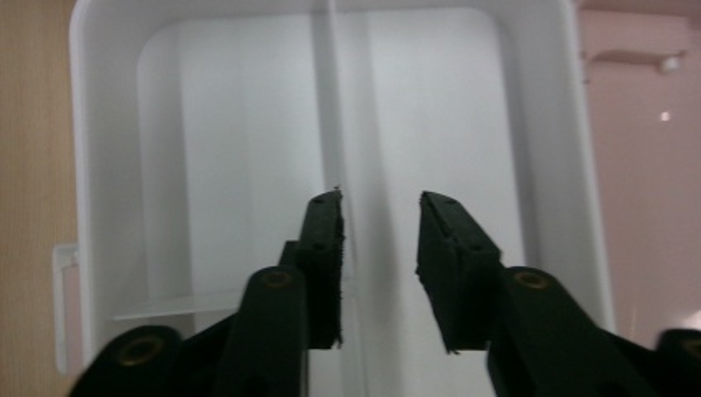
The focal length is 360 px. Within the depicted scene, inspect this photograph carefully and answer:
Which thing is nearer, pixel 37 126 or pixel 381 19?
pixel 381 19

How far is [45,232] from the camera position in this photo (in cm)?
22.1

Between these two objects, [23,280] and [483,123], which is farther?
[23,280]

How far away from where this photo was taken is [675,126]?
0.577 ft

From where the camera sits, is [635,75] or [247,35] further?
[635,75]

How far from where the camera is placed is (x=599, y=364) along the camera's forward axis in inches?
2.03

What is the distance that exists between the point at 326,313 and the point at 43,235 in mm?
234

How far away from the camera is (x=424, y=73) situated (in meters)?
0.147

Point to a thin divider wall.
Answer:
(331, 100)

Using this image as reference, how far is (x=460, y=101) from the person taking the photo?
0.490ft

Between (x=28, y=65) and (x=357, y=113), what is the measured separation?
0.749ft

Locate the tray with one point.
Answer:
[106, 166]

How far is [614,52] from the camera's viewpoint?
162 mm

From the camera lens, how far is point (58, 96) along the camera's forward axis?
0.227m

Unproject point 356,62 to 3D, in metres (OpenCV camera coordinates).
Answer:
(0.003, -0.055, 0.143)

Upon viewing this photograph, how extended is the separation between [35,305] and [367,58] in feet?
0.805

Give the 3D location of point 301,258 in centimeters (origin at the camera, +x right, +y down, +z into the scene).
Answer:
(-1.0, 1.2, 7.5)

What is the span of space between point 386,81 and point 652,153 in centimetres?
13.8

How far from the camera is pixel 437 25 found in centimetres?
14.7
